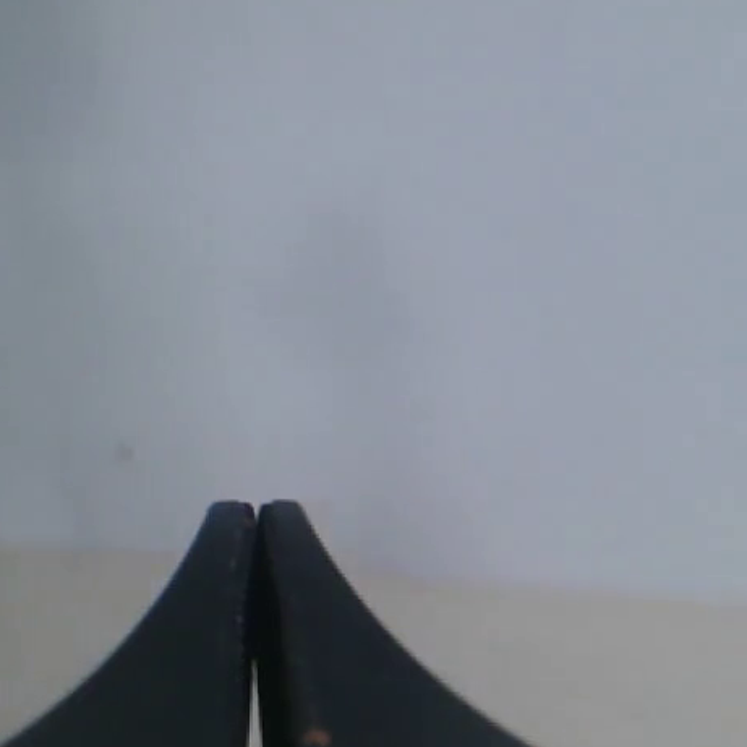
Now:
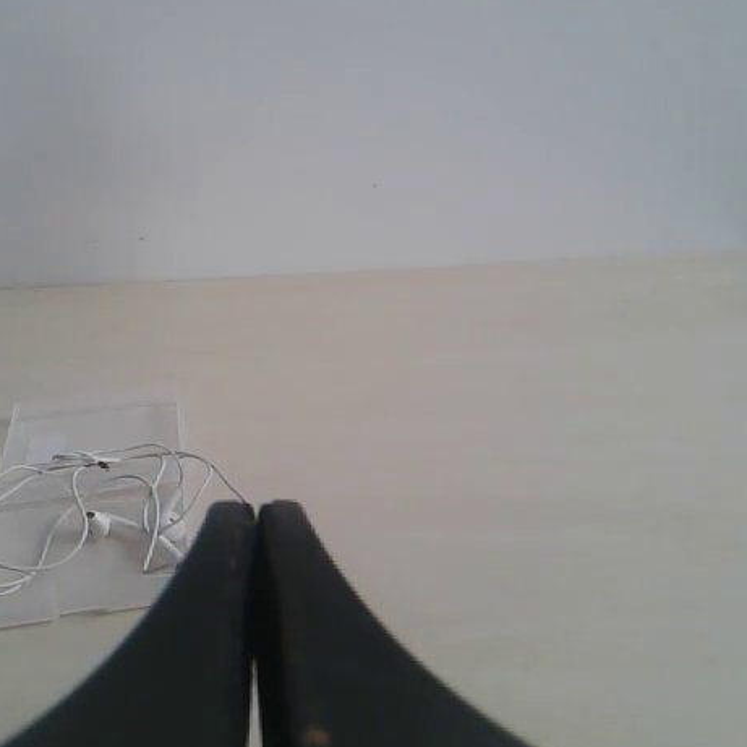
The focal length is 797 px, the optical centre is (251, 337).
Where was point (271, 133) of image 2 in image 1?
[557, 435]
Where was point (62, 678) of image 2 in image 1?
out of view
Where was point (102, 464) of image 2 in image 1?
out of view
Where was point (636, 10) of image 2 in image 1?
out of view
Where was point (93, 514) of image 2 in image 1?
out of view
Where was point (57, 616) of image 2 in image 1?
out of view
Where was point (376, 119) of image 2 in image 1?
[666, 430]
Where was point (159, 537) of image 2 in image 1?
out of view
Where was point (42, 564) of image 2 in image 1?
out of view
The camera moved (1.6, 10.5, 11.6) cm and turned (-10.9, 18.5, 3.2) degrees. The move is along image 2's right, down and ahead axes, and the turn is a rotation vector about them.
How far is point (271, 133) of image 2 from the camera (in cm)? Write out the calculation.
Same point in image 1: (557, 435)
Lens distortion: small
With the camera's turn undone = (557, 435) rotated by (10.9, -18.5, -3.2) degrees = (285, 271)
Disparity in y = 271 - 133 = 138 px
Pixels from centre = 271 - 337 = -66 px
Depth = (focal length * move down - pixels from centre * move ahead) / disparity = (797 * 10.5 - (-66) * 11.6) / 138 = (8368.5 - (-765.6)) / 138 = 9134.1 / 138 = 66.2 cm
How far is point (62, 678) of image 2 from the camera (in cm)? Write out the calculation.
Same point in image 1: out of view, so can't triangulate
Depth: about 35.3 cm
